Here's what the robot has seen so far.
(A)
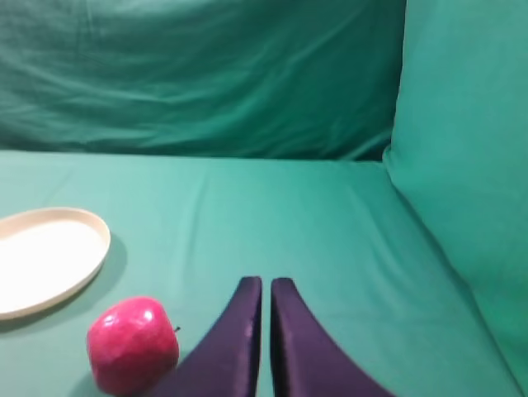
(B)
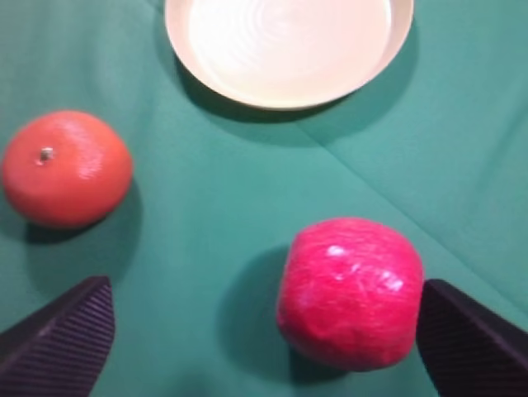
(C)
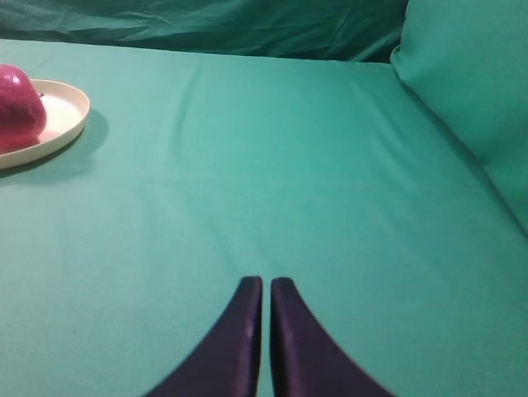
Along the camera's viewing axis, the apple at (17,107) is 385 mm out.
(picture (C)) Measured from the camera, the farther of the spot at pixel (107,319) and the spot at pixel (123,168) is the spot at pixel (123,168).
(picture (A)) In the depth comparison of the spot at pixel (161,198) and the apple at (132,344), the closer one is the apple at (132,344).
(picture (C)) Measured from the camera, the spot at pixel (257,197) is 379 mm away.
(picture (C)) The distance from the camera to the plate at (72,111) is 479 mm.
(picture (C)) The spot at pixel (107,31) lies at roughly 701 mm from the camera.
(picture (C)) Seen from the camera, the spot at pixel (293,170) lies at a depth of 418 mm.
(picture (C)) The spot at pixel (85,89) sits 542 mm from the camera.
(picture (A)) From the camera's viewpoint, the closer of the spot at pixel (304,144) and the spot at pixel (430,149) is the spot at pixel (430,149).
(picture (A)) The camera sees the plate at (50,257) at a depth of 503 mm.
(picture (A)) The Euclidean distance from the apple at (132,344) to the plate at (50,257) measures 239 mm.
